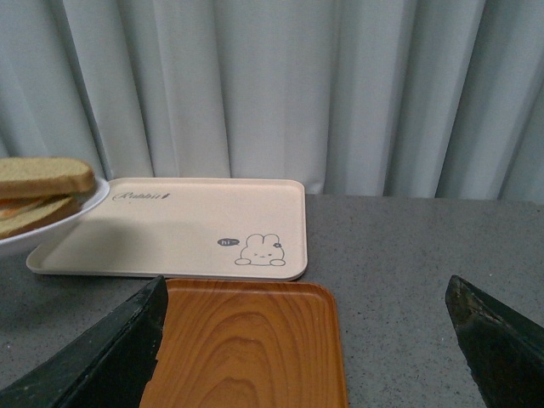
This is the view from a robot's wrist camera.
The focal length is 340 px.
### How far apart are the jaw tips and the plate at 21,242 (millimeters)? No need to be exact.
318

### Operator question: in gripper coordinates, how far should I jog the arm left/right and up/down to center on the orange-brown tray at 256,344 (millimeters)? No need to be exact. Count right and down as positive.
-25, 230

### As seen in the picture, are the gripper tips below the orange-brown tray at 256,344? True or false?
False.

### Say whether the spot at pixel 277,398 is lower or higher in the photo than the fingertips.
Lower.

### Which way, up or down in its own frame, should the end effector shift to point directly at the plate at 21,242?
down

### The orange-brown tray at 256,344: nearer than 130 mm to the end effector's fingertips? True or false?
False.

